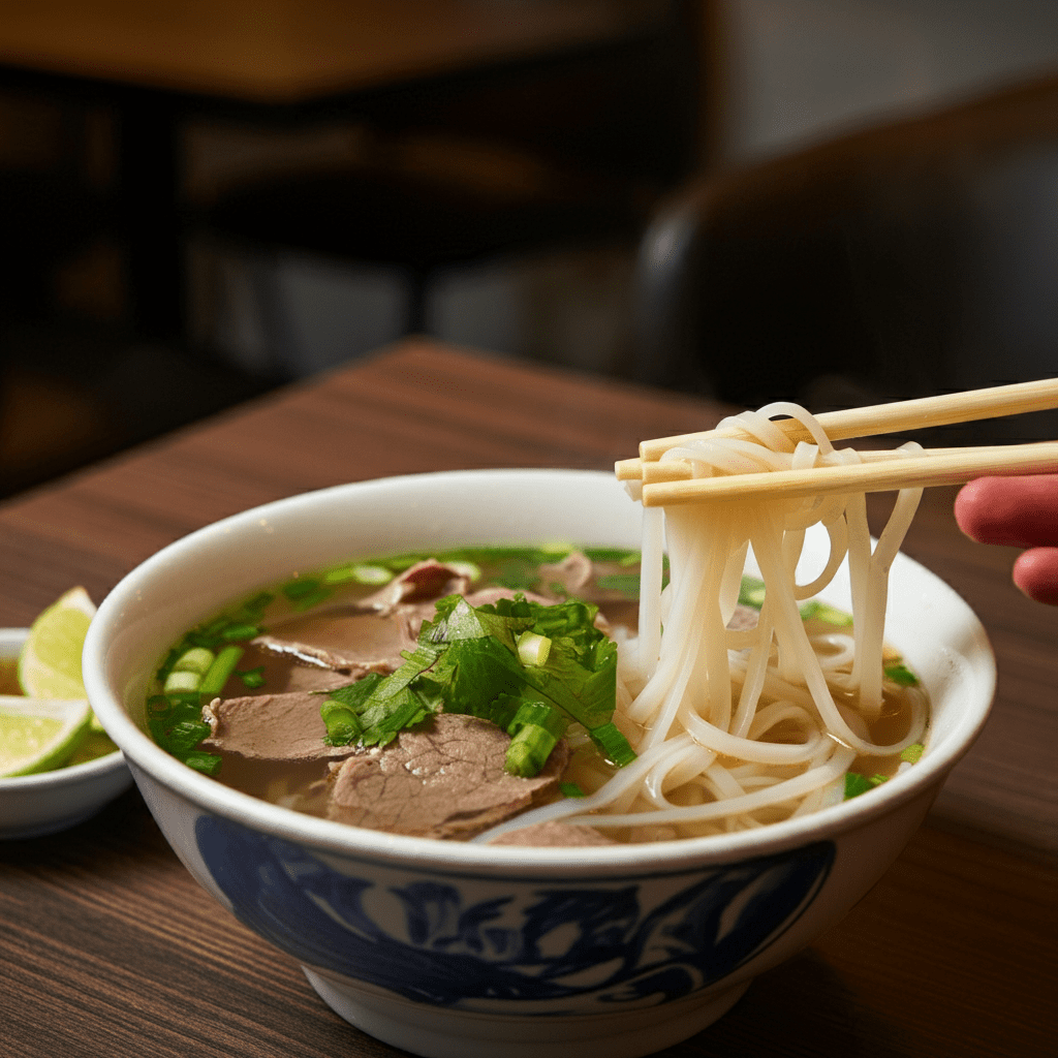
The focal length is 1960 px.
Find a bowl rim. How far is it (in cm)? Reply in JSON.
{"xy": [465, 849], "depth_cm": 35.9}
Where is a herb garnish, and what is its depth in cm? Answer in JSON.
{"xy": [494, 680], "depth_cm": 43.1}
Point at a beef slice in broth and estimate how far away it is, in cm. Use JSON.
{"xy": [437, 781], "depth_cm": 42.0}
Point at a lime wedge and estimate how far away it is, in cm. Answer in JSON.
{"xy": [57, 650], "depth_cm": 50.7}
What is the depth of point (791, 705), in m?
0.465
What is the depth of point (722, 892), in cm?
37.0
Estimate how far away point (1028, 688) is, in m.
0.545
